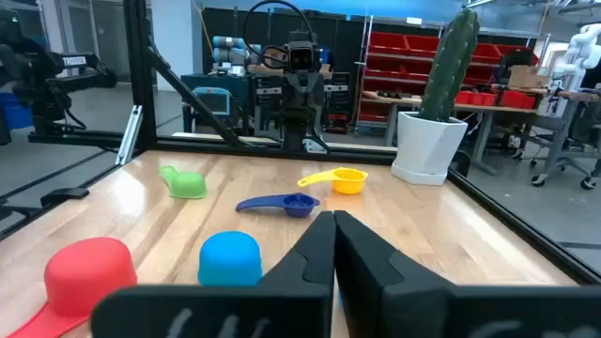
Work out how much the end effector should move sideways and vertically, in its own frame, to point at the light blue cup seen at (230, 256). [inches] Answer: Left 3.4 inches, then down 5.5 inches
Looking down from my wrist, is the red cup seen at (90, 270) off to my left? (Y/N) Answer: Y
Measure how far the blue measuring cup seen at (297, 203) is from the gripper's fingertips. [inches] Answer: 15.1 inches
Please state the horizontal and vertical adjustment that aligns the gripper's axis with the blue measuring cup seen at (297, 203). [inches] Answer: Left 0.7 inches, then down 6.5 inches
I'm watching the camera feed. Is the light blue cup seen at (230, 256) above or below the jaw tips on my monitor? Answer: Below
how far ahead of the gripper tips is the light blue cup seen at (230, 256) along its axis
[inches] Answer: 6.7 inches
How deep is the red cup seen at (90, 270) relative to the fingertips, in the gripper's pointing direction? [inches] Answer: 5.1 inches
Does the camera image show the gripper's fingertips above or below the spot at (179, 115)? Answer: Below
